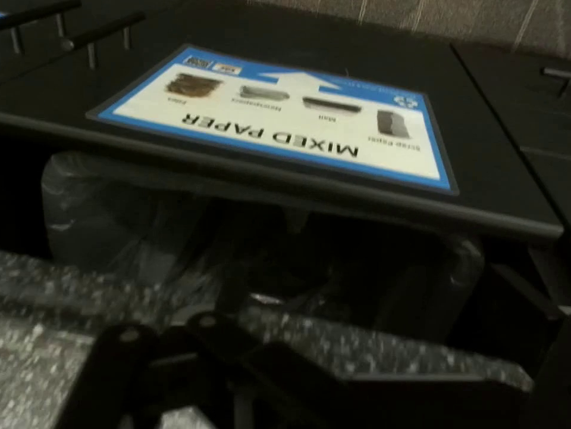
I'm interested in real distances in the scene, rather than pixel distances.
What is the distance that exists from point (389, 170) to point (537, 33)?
0.73 m

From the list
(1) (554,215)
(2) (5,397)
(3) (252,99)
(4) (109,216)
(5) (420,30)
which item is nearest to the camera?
(2) (5,397)

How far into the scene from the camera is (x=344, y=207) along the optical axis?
32.6 cm

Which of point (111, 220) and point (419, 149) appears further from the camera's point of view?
point (111, 220)

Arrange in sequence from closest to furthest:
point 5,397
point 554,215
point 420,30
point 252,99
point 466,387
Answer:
point 466,387, point 5,397, point 554,215, point 252,99, point 420,30

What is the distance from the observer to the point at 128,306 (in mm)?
179

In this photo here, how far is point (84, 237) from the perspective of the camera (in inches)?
17.22

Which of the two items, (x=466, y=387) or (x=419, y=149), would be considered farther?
(x=419, y=149)

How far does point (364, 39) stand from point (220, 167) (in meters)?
0.48

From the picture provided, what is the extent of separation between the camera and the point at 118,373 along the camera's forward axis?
9.3 cm

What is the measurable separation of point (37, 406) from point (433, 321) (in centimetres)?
32.9

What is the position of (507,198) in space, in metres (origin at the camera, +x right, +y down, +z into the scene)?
(0.170, -0.013, 0.336)

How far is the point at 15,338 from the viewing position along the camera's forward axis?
0.548 ft

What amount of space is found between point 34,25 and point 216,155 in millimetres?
340

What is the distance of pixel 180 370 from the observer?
111 mm

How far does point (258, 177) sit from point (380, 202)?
0.298 ft

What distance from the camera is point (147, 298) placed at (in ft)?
0.61

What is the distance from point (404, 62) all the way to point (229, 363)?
60.6 cm

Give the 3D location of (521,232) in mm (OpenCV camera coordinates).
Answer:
(169, 13, 312)

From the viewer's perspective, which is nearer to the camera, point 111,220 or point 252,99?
point 252,99

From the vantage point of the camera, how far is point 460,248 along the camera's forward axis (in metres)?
0.35

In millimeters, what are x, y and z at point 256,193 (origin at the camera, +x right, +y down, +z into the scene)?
(-23, -16, 338)

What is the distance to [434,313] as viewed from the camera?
404 millimetres
